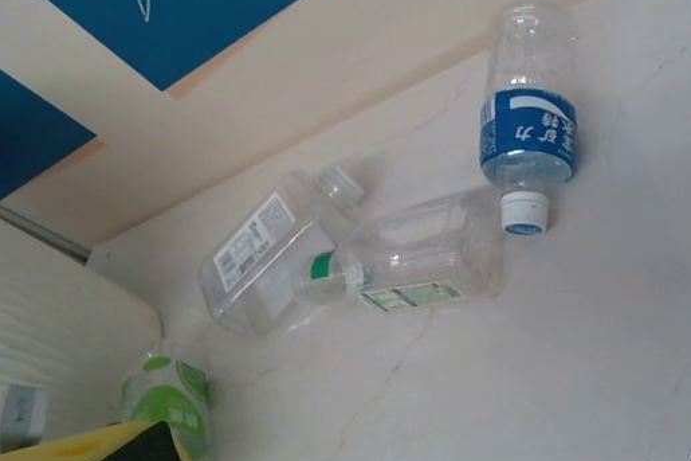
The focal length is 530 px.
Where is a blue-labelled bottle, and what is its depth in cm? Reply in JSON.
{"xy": [527, 113], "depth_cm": 33.7}
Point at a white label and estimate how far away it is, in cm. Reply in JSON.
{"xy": [271, 221], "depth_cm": 45.7}
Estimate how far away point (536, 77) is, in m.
0.351
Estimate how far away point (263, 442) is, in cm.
40.2
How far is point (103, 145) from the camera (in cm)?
63.1
